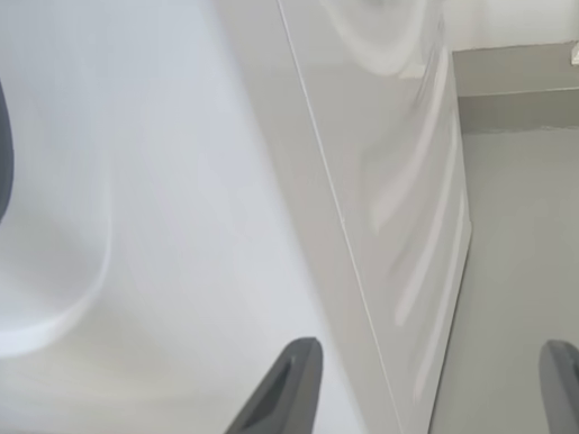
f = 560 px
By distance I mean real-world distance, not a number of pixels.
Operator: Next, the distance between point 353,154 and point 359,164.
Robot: roughly 0.010 m
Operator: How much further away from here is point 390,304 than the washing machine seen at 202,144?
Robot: Just about 0.146 m.
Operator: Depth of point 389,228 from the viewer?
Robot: About 0.417 m.
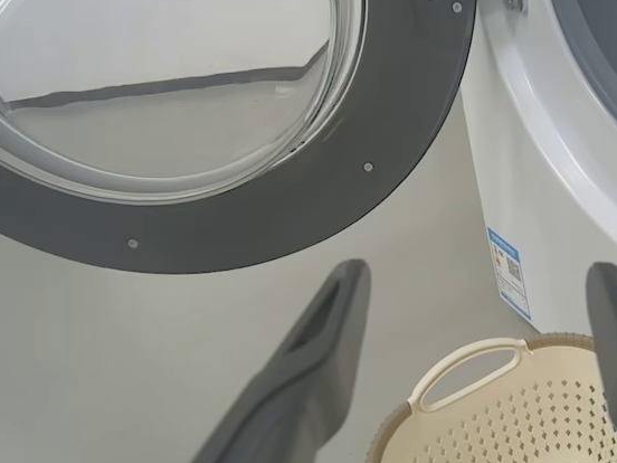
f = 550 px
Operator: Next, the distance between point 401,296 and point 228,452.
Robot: roughly 0.756 m
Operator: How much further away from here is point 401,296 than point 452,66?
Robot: Just about 0.359 m.
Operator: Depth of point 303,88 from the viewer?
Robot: About 0.453 m.
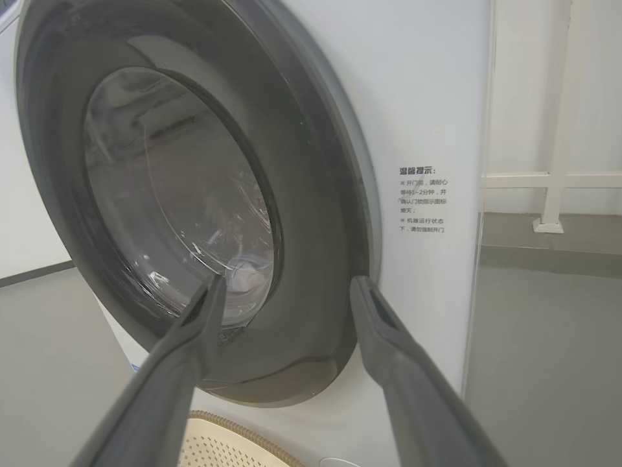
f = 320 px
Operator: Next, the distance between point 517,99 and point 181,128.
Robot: roughly 1.071 m
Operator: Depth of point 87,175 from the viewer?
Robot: About 0.403 m.
